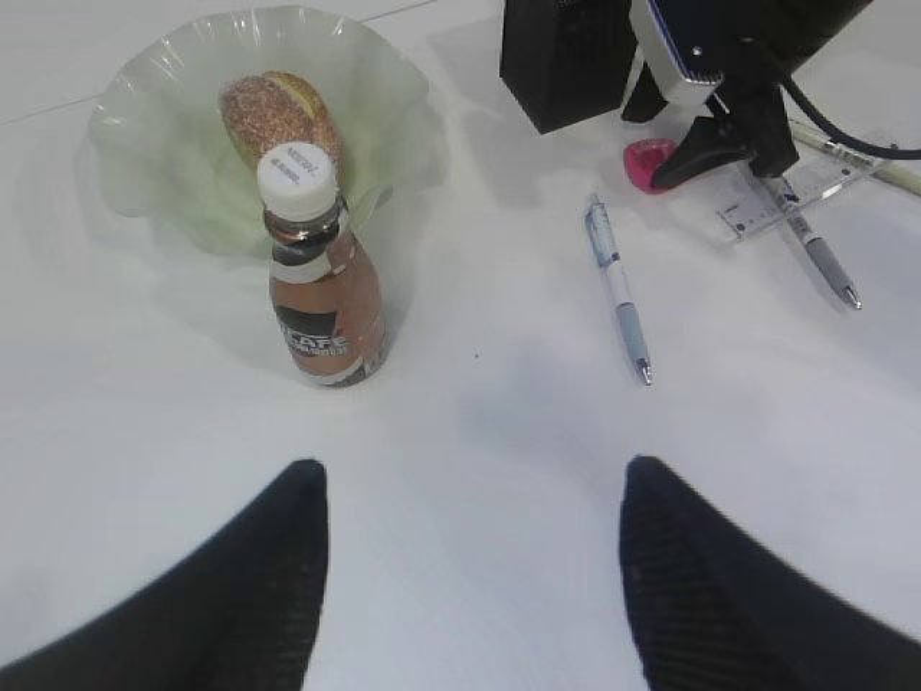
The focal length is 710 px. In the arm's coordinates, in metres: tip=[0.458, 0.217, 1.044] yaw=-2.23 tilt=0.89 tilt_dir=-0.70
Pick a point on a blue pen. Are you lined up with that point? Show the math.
Blue pen: at (596, 215)
Going straight down, the gripper lands at: (442, 658)
Offset right in the image ≈ 0.100 m
Offset up in the image ≈ 0.275 m
Image right, in the arm's axes = (cos(yaw), sin(yaw)) = (cos(-2.23), sin(-2.23)) = (-0.612, -0.790)
Image up, in the arm's axes = (-sin(yaw), cos(yaw)) = (0.790, -0.612)
Move = offset right × image right + offset up × image up = 0.100 × (-0.612, -0.790) + 0.275 × (0.790, -0.612) = (0.156, -0.247) m
Target = tip + move = (0.458, 0.217) + (0.156, -0.247) = (0.614, -0.030) m
Length of the move = √(0.156² + (-0.247)²) = 0.292 m
Lined up (within 0.02 m)? 0.292 ≥ 0.02, so no
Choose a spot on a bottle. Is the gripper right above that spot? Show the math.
Bottle: at (324, 288)
Going straight down, the gripper lands at: (442, 658)
Offset right in the image ≈ -0.062 m
Offset up in the image ≈ 0.152 m
Image right, in the arm's axes = (cos(yaw), sin(yaw)) = (cos(-2.23), sin(-2.23)) = (-0.612, -0.790)
Image up, in the arm's axes = (-sin(yaw), cos(yaw)) = (0.790, -0.612)
Move = offset right × image right + offset up × image up = -0.062 × (-0.612, -0.790) + 0.152 × (0.790, -0.612) = (0.158, -0.044) m
Target = tip + move = (0.458, 0.217) + (0.158, -0.044) = (0.616, 0.173) m
Length of the move = √(0.158² + (-0.044)²) = 0.164 m
Lined up (within 0.02 m)? 0.164 ≥ 0.02, so no
